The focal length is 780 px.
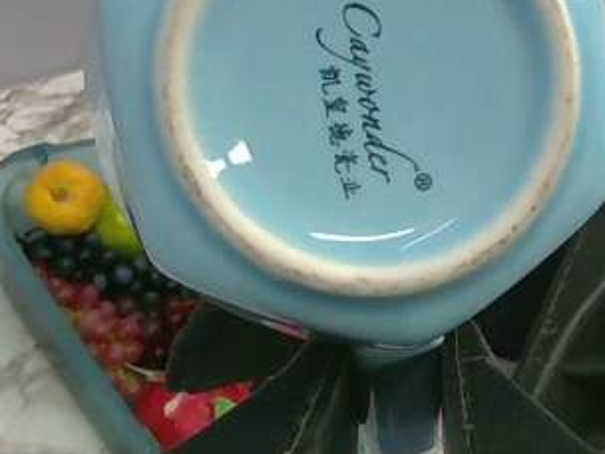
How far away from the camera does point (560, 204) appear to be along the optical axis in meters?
0.10

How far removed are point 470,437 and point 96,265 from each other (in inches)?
24.33

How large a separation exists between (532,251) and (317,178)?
0.03m

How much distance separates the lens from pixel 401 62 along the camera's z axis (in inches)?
3.75

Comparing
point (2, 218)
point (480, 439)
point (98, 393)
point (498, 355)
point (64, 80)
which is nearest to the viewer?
point (480, 439)

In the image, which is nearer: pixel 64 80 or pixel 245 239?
pixel 245 239

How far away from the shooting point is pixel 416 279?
0.10 meters

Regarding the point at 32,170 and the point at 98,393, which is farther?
the point at 32,170

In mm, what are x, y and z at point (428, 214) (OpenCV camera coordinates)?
(16, -2, 97)

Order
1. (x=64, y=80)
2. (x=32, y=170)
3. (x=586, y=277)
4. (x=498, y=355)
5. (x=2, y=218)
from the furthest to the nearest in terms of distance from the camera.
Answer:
(x=64, y=80)
(x=32, y=170)
(x=2, y=218)
(x=498, y=355)
(x=586, y=277)

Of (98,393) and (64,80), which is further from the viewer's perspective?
(64,80)

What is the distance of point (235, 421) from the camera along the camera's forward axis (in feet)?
0.29

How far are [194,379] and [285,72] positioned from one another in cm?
11.7

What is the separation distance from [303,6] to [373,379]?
4.9 centimetres

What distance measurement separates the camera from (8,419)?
608 mm

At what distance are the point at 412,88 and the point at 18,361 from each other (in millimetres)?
603

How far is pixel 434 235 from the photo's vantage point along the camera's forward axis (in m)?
0.10

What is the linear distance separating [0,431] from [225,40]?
0.57 meters

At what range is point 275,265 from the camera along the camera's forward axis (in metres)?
0.10

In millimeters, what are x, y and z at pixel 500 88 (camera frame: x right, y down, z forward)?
(25, -17, 95)

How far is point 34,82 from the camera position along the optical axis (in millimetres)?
846

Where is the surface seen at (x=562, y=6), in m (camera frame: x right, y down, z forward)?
(0.031, -0.027, 0.090)

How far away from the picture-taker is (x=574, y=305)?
179 mm
